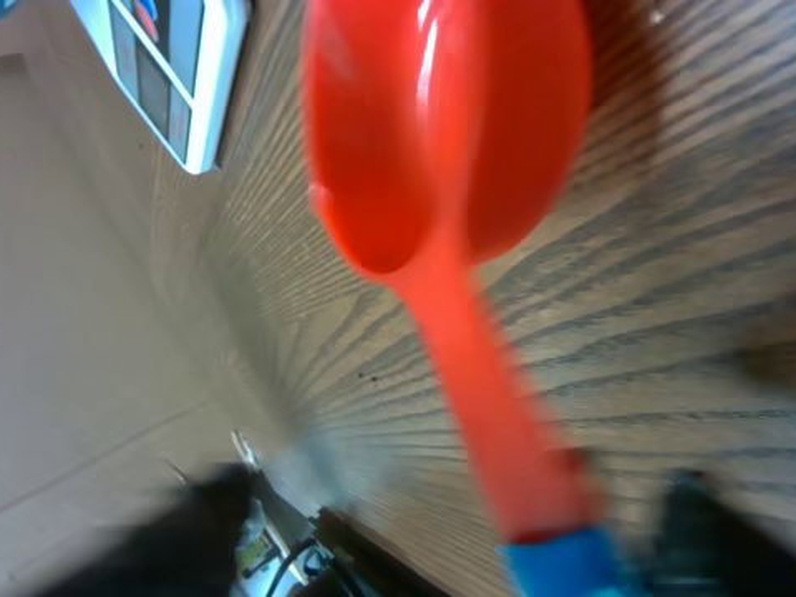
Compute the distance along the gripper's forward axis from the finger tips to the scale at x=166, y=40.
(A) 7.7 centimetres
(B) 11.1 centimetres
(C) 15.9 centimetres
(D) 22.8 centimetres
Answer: C
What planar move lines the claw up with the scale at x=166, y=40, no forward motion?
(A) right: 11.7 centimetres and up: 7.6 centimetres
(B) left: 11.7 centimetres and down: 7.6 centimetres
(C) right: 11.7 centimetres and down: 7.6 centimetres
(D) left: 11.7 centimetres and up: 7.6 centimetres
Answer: D
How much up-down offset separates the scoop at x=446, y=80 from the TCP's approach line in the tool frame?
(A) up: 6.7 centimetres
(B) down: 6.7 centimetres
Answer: A
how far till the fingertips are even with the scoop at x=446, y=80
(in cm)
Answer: 1.8 centimetres
